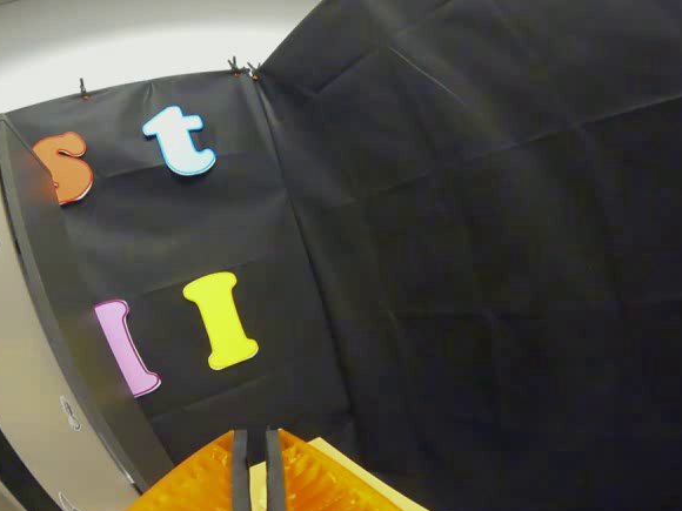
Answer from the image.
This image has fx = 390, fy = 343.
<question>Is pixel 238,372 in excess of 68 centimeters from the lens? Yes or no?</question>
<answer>Yes.</answer>
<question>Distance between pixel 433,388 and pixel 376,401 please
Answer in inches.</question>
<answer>9.0 inches.</answer>
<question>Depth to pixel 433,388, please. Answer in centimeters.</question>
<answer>89.5 centimeters.</answer>
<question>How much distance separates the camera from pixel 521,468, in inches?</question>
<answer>27.2 inches.</answer>
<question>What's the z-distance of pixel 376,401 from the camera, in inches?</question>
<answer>41.4 inches.</answer>
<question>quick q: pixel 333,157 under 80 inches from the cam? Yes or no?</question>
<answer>Yes.</answer>
